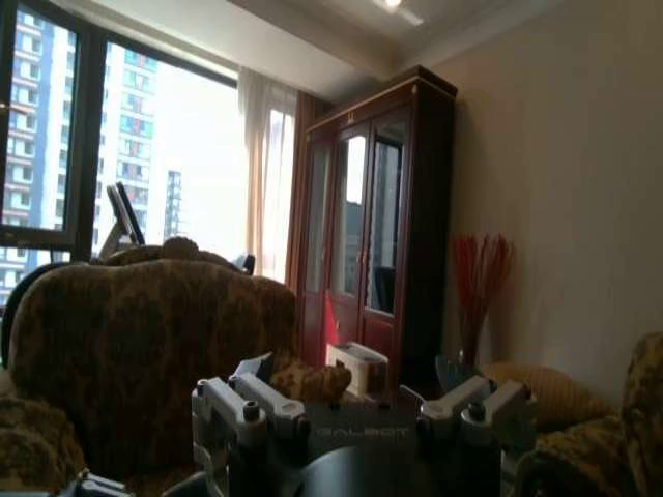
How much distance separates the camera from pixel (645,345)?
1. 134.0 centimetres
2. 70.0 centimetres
1. 134.0 centimetres
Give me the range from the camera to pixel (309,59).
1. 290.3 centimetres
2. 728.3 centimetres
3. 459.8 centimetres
1. 290.3 centimetres
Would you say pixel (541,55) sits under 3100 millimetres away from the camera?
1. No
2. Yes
2. Yes
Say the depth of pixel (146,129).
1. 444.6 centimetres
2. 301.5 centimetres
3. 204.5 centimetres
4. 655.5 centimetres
2. 301.5 centimetres
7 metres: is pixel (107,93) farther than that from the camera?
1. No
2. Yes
1. No
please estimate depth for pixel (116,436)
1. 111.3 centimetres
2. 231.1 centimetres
1. 111.3 centimetres
